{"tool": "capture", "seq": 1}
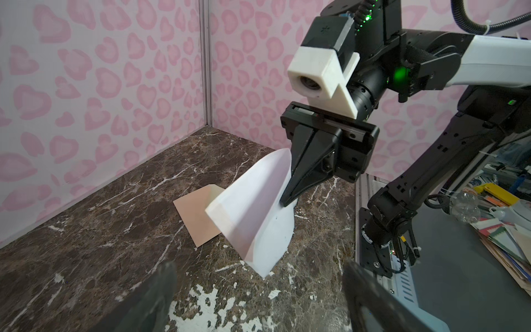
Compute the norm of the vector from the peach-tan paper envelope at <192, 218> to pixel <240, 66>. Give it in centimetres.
Estimated: 60.1 cm.

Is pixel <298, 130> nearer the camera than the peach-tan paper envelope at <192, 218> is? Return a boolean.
true

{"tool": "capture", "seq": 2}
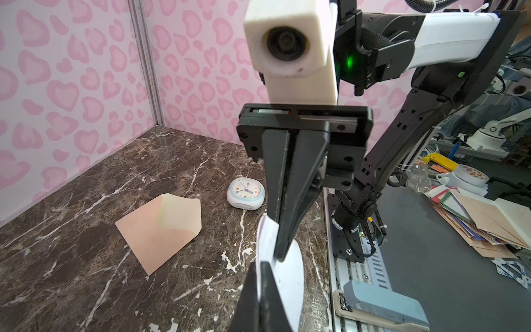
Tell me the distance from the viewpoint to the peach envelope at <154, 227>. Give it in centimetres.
Estimated at 43.4 cm.

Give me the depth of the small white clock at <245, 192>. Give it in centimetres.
It's 51.2 cm away.

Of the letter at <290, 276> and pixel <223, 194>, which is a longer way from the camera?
It's pixel <223, 194>.

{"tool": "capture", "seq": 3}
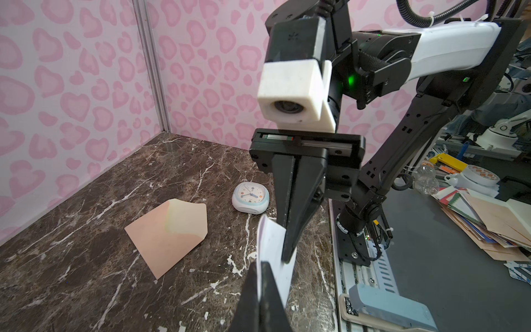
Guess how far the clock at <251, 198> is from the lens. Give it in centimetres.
The camera is 51.4 cm from the clock at <251, 198>.

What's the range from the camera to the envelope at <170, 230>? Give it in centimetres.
44.9 cm, roughly.

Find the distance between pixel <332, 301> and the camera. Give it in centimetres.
Pixel <332, 301> sits about 36.9 cm away.

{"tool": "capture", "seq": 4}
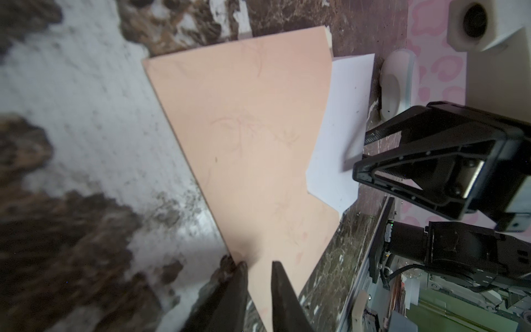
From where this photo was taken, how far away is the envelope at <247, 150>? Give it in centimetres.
I'd say 9.1 cm.

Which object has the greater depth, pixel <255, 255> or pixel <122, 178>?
It would be pixel <255, 255>.

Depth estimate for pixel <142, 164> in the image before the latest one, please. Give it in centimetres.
Around 63.6 cm.

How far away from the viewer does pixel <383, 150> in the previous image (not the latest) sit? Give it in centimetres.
Approximately 39.1 cm.

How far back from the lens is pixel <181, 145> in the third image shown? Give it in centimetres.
Roughly 74.5 cm.

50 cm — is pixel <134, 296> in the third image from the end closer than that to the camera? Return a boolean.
true

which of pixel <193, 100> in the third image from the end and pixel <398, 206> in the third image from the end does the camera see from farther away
It's pixel <193, 100> in the third image from the end.

